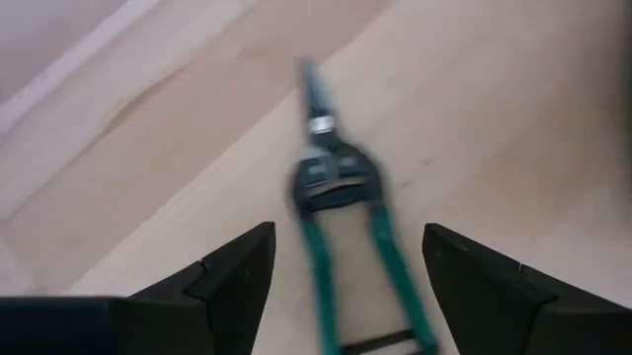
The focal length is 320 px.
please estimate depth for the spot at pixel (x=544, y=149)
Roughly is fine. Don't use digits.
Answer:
six inches
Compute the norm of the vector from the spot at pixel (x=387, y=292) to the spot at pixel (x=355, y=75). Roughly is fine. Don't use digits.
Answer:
four inches
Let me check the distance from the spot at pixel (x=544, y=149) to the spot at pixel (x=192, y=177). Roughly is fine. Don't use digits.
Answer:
seven inches
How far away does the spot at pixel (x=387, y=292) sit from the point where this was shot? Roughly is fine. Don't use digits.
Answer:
six inches
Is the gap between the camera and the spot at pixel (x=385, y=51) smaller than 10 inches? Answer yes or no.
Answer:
yes
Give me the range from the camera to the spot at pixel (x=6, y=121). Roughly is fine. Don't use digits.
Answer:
six inches
